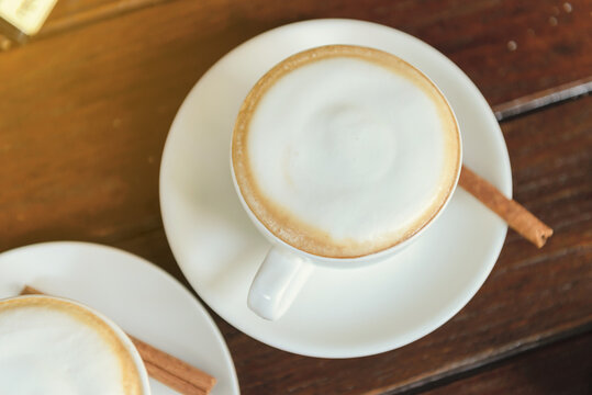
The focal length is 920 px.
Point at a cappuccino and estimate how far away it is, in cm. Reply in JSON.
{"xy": [344, 150], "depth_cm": 36.2}
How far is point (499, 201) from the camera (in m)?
0.406
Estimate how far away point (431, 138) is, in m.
0.370
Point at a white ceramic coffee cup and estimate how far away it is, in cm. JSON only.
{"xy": [299, 261], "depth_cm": 37.6}
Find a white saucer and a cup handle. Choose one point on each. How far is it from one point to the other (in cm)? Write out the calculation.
White saucer: at (328, 293), depth ≈ 40.7 cm
Cup handle: at (278, 283), depth ≈ 37.0 cm
Gap in the image plane ≈ 2.3 cm
Depth gap = 40.7 - 37.0 = 3.7 cm
Distance = √(gap in the image plane² + depth gap²) = √(2.3² + 3.7²) = 4.4 cm
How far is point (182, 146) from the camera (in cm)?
41.3
